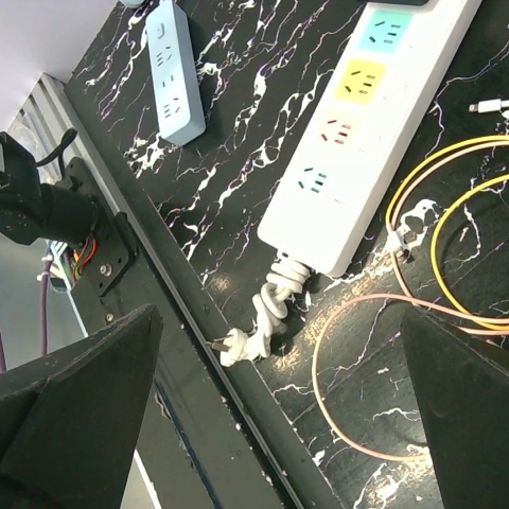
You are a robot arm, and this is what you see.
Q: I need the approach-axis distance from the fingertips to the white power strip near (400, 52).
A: 23.4 cm.
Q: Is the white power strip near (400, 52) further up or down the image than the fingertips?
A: Up.
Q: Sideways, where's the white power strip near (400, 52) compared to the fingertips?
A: 8.9 cm right.
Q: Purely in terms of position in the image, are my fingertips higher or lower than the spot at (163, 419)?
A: Higher.
